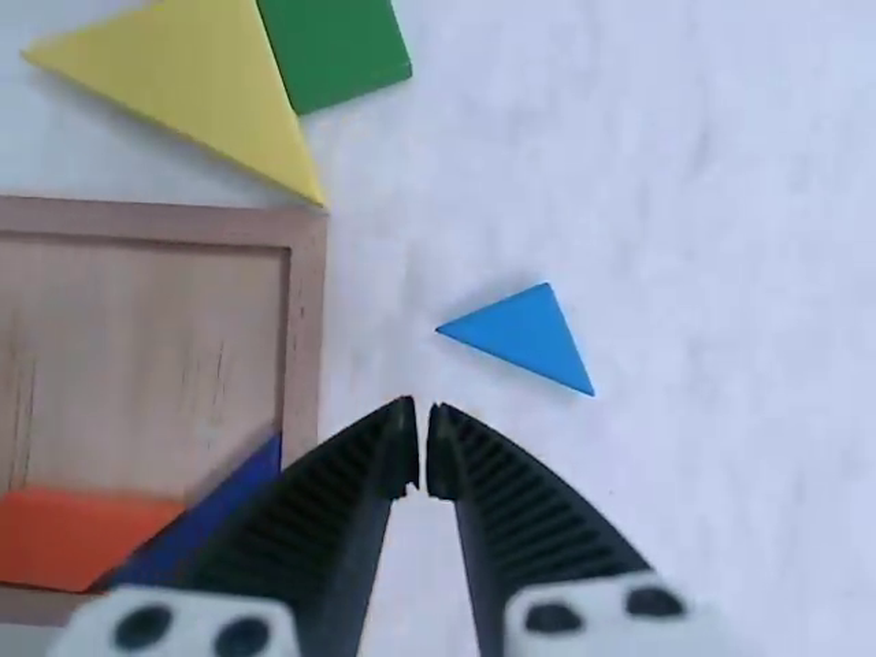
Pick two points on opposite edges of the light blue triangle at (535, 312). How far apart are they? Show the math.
Real size ≈ 2.5 cm
Endpoints: (514, 364), (548, 282)
Size in the image = √((548 - 514)² + (364 - 282)²) = 89 px
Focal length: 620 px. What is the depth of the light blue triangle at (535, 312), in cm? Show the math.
Depth = focal length × real size / size in the image = 620 × 2.5 / 89 = 17.4 cm
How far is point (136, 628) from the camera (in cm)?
7.2
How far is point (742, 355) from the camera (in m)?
0.179
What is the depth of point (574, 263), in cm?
17.9
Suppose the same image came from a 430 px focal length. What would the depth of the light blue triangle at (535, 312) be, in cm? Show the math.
Depth = focal length × real size / size in the image = 430 × 2.5 / 89 = 12.1 cm
